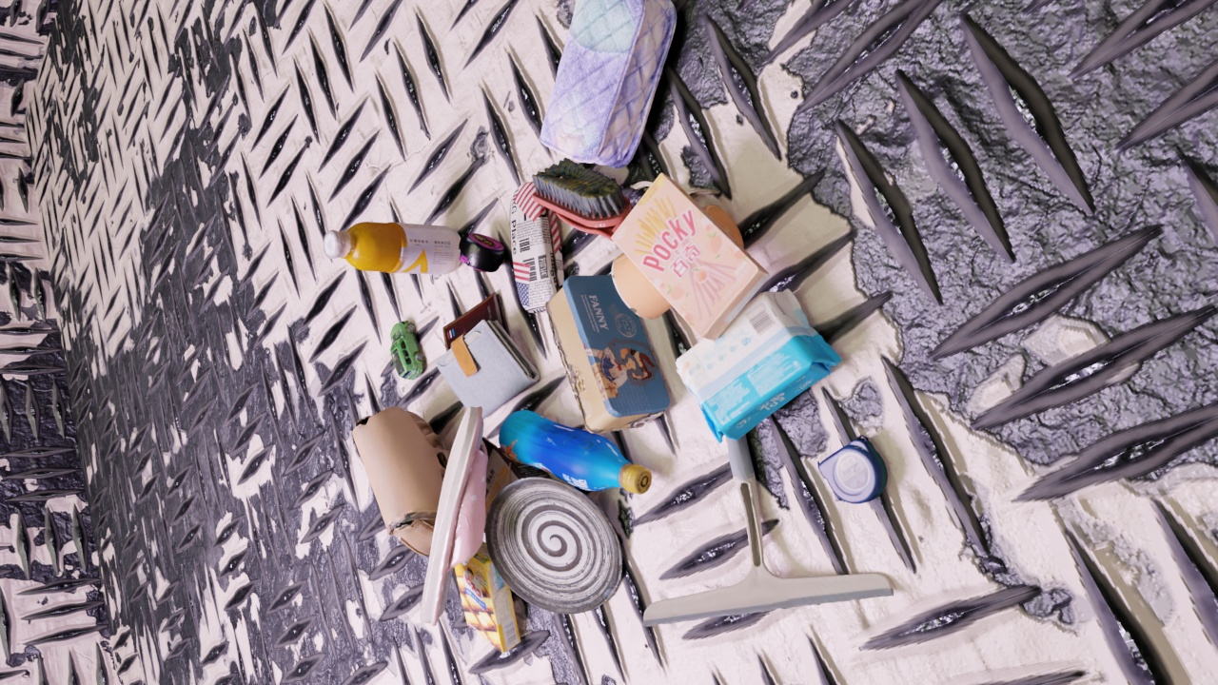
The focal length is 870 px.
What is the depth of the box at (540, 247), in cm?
107.7
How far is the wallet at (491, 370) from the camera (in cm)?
113.2
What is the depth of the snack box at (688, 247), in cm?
83.1
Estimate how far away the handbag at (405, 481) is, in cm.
118.6
